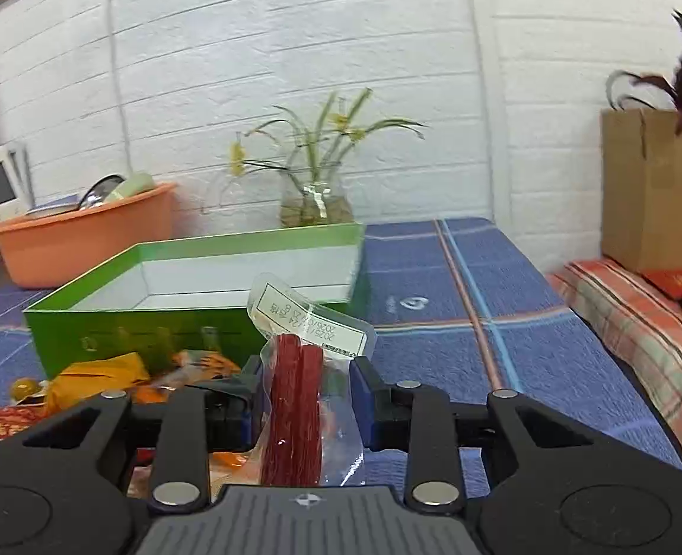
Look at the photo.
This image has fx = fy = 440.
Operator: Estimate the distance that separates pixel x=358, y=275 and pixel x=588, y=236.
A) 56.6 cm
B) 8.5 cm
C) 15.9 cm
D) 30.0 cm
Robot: A
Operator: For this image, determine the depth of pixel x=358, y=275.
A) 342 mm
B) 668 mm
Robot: A
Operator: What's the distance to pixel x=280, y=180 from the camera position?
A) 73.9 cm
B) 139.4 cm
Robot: A
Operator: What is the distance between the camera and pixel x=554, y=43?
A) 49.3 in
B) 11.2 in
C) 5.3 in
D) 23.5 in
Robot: D
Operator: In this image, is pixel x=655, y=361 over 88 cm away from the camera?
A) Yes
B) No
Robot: B
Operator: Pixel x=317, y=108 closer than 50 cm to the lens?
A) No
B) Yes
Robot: A
